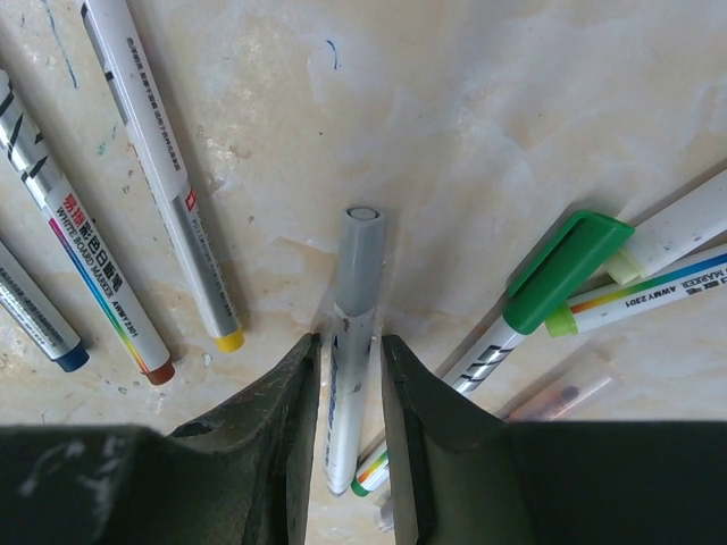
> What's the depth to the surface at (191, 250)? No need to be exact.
0.12 metres.
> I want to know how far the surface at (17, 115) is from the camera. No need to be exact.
0.11 metres.
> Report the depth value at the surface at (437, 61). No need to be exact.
0.11 metres.
